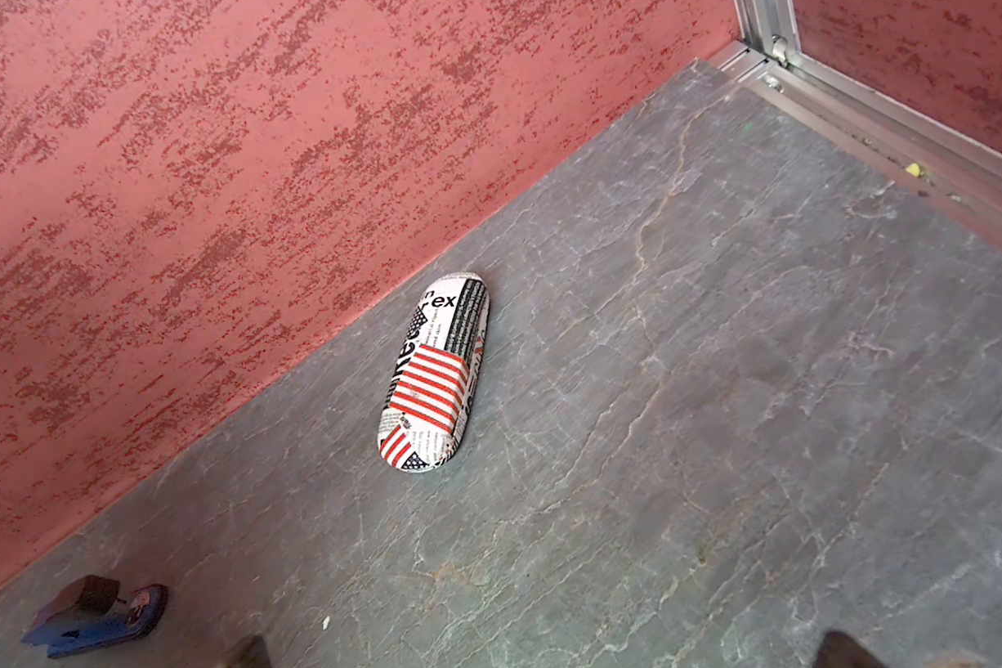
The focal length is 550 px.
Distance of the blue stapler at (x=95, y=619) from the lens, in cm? 45.1 centimetres
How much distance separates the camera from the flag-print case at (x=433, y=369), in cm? 40.2 centimetres
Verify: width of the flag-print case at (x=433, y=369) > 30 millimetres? yes
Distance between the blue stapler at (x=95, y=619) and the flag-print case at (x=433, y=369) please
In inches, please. 13.8 inches
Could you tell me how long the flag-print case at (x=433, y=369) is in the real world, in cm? 15.6 centimetres
